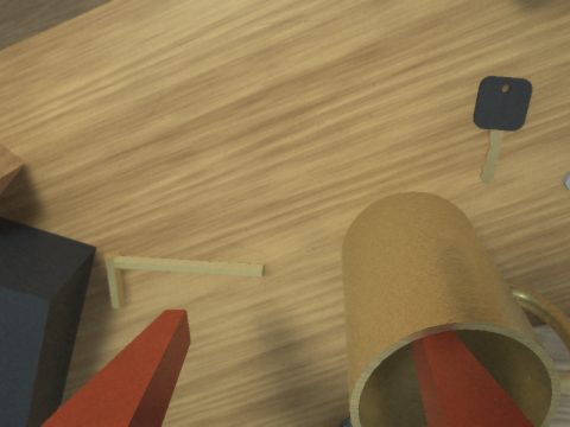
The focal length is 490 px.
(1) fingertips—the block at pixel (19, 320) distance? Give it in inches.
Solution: 5.5 inches
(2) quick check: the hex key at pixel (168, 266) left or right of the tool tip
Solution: Left
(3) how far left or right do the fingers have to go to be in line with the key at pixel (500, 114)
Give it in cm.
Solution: Right 9.3 centimetres
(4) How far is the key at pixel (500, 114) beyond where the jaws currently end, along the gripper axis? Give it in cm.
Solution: 8.6 centimetres
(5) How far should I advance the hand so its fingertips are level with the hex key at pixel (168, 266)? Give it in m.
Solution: 0.082 metres
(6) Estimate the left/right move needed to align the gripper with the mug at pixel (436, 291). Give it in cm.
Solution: Right 4.9 centimetres
